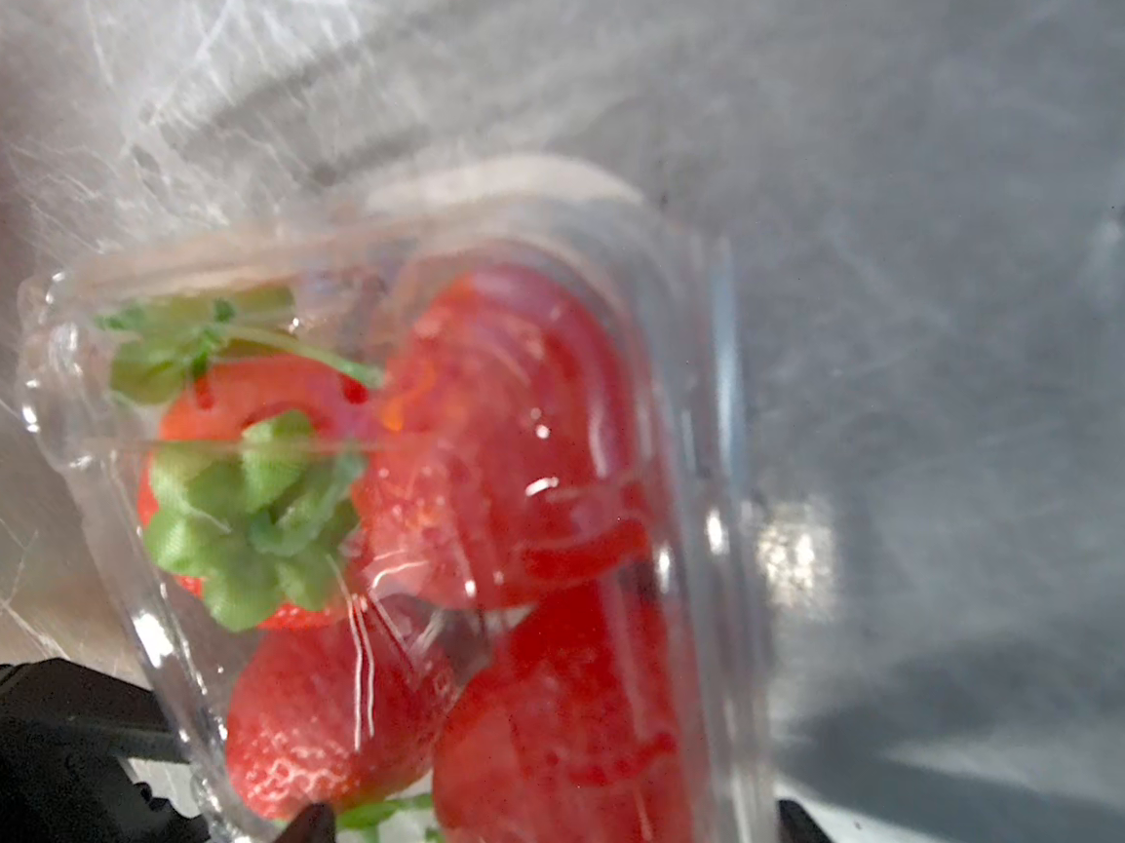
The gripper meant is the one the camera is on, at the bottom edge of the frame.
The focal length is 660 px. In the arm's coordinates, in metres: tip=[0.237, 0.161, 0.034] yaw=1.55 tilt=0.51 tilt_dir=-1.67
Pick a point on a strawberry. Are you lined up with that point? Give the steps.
Strawberry: at (561, 775)
Spot straight below the gripper: (555, 836)
Offset right in the picture ≈ 0.004 m
Offset up in the picture ≈ 0.019 m
Picture right, in the arm's axes = (cos(yaw), sin(yaw)) = (cos(1.55), sin(1.55)) = (0.021, 1.000)
Picture up, in the arm's axes = (-sin(yaw), cos(yaw)) = (-1.000, 0.021)
Move = offset right × picture right + offset up × picture up = 0.004 × (0.021, 1.000) + 0.019 × (-1.000, 0.021) = (-0.019, 0.004) m
Goal = tip + move = (0.237, 0.161) + (-0.019, 0.004) = (0.218, 0.165) m
Length of the move = √((-0.019)² + 0.004²) = 0.019 m
Lined up (within 0.02 m)? 0.019 < 0.02, so yes
